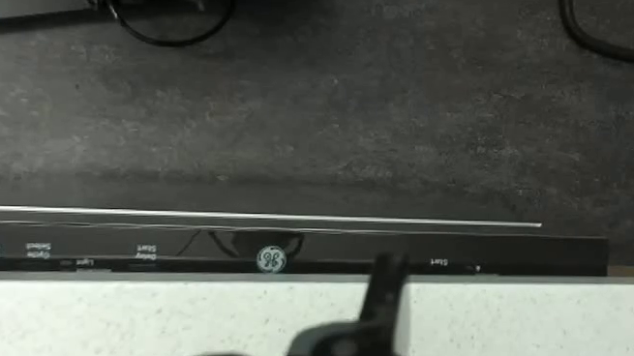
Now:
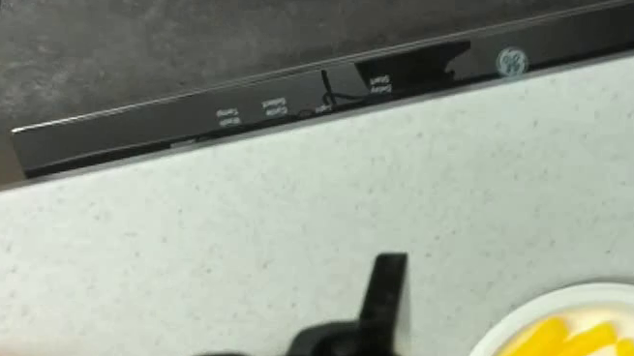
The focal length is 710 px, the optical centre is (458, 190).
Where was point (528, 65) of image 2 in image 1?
[286, 264]
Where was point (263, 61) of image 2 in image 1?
[84, 169]
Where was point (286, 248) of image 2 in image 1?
out of view
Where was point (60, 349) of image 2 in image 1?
out of view
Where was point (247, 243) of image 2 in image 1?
out of view
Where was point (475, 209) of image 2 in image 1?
out of view
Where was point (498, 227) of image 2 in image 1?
out of view
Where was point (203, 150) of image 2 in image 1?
out of view
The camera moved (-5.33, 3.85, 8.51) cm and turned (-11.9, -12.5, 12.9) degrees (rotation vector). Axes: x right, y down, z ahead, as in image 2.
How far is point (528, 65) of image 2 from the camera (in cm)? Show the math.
Match in image 1: (286, 264)
Lens distortion: small
Corrected for the turn = (286, 264) rotated by (11.9, 12.5, -12.9) degrees = (447, 135)
Parallax in x = 447 - 528 = -81 px
Pixels from centre = 447 - 458 = -11 px
Depth = (focal length * move right - pixels from centre * move ahead) / parallax = (710 * (-5.33) - (-11) * 8.51) / (-81) = (-3784.3 - (-93.61)) / (-81) = -3690.69 / (-81) = 45.6 cm
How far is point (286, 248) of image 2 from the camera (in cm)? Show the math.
Match in image 1: out of view, so can't triangulate
Depth by eye ~ 41.2 cm
